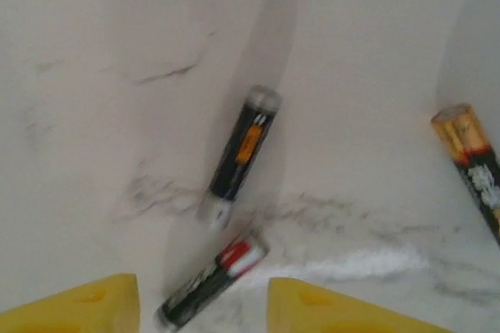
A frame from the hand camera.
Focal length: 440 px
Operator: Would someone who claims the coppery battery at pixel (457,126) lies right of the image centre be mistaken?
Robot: No.
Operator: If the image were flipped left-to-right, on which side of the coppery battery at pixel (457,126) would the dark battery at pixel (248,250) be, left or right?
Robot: Right.
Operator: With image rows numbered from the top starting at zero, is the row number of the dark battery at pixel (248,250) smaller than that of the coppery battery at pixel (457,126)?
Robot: No.
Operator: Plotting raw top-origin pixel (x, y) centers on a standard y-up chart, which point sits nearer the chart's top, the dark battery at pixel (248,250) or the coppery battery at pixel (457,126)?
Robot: The dark battery.
